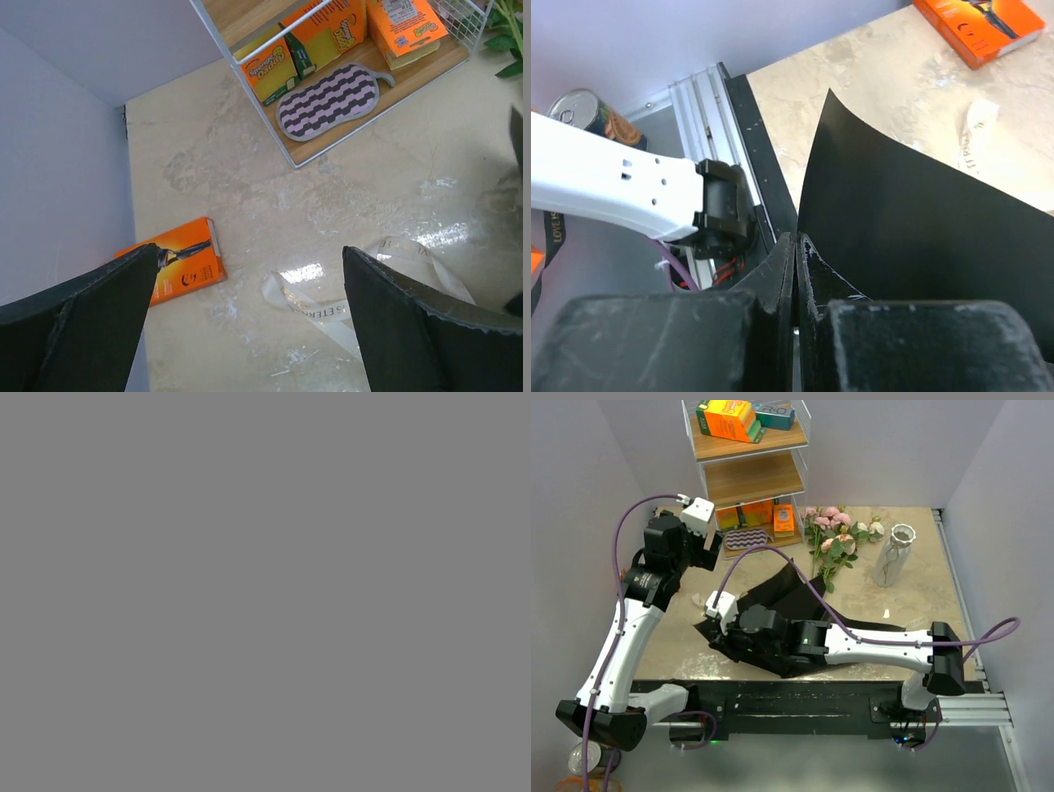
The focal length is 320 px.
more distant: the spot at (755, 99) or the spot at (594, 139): the spot at (755, 99)
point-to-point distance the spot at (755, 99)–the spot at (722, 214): 11 inches
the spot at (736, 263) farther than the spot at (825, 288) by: 13 inches
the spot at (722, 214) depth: 11 inches
